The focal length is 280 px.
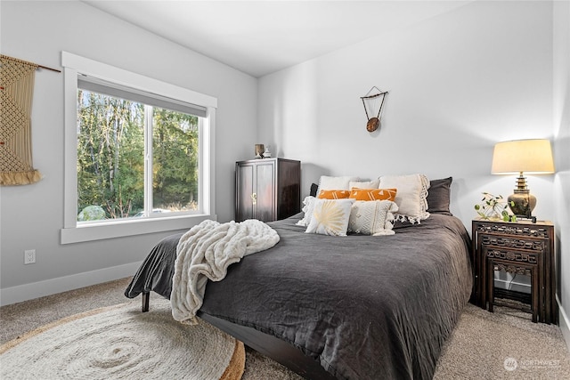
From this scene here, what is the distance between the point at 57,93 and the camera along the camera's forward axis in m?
2.52

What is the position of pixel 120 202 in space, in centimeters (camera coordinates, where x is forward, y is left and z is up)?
(308, 178, -14)

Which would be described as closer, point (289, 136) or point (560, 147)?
point (560, 147)

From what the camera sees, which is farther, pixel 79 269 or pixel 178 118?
pixel 178 118

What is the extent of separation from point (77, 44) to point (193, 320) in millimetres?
2726

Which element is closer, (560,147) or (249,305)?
(249,305)

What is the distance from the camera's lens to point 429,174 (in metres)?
2.86

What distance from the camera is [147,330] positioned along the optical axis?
1.83 m

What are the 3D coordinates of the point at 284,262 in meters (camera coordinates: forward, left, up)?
(1.39, 0.00, -0.36)

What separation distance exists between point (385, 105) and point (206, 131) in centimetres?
226

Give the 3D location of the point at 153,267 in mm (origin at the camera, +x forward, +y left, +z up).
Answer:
(1875, 866, -511)

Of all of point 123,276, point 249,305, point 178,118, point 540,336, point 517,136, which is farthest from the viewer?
point 178,118

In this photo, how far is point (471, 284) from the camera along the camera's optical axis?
2207 millimetres

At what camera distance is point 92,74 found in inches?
107

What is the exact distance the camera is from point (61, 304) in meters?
2.27

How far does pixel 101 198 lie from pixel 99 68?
1291mm

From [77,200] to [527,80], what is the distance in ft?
13.7

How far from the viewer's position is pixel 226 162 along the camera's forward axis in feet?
13.1

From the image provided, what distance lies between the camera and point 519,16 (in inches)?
95.0

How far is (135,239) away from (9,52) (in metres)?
1.92

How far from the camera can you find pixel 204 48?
352 cm

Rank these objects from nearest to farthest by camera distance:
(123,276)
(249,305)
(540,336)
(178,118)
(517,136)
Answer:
(249,305) → (540,336) → (517,136) → (123,276) → (178,118)

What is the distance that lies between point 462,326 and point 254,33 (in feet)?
10.9
